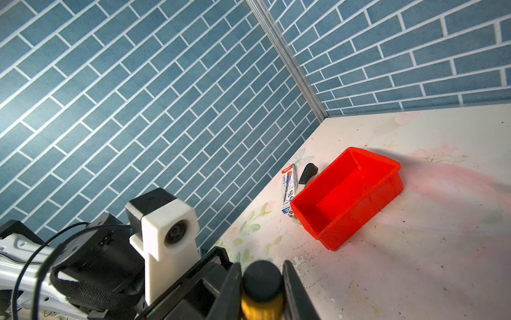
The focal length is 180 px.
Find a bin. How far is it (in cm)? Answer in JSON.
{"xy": [373, 204], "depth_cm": 33.1}
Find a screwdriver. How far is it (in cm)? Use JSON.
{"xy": [263, 285], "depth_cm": 7.9}
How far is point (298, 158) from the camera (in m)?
0.69
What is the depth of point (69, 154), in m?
0.51
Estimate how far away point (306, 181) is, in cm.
46.8
